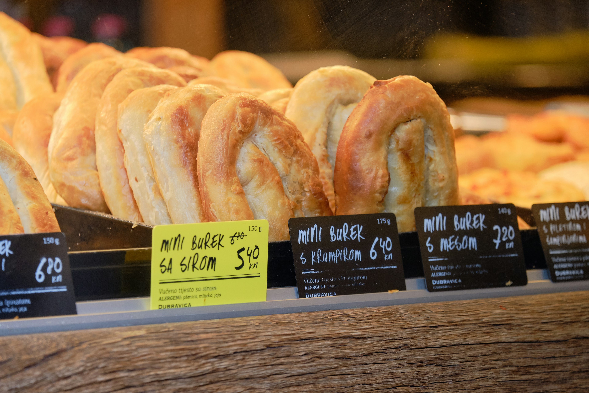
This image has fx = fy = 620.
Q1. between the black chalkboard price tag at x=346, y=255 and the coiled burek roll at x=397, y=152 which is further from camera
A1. the coiled burek roll

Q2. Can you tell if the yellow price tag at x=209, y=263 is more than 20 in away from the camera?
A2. no

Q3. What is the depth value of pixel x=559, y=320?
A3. ~20 in

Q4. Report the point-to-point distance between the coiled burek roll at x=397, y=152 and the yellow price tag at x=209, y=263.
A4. ~8 in

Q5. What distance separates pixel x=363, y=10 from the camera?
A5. ~20 in

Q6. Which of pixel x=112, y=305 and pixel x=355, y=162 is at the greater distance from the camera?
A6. pixel x=355, y=162

